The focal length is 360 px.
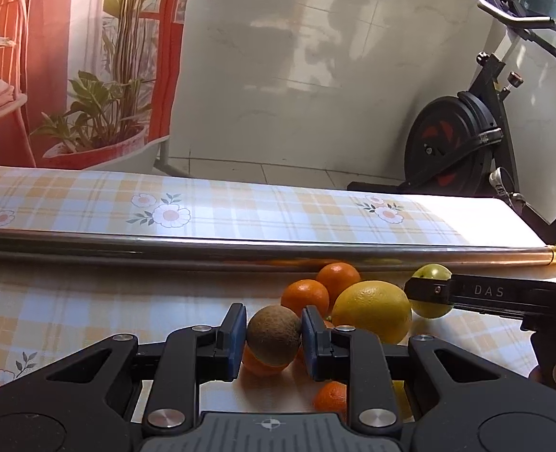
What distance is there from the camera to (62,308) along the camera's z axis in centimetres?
23.0

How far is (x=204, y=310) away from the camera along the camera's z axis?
267 mm

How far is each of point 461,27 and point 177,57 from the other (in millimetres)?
1179

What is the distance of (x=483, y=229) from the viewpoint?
1.577 feet

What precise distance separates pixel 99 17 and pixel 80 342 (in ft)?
2.59

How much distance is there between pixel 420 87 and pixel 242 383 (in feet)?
4.99

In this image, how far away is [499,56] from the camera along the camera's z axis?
0.94m

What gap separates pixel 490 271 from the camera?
38.8 centimetres

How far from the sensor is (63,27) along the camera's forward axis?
1.982 ft

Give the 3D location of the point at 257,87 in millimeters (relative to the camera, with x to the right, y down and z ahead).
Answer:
(-77, -525, 1288)

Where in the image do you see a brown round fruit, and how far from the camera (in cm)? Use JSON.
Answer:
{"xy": [274, 335], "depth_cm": 13.8}

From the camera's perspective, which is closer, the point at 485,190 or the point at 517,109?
the point at 485,190

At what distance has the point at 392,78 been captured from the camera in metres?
1.37

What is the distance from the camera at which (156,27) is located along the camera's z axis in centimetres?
83.0

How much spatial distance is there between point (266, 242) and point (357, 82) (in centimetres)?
126.0

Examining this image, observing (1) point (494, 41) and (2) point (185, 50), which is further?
(1) point (494, 41)

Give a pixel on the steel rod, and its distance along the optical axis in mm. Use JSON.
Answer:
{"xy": [230, 251], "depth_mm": 291}

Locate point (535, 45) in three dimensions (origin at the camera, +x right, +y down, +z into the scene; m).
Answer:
(1.025, -0.717, 1.016)

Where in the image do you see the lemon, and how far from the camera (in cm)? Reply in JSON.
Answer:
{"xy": [372, 311], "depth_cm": 24.3}

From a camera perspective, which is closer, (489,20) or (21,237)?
(21,237)

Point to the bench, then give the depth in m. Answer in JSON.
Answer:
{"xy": [39, 311], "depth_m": 0.221}
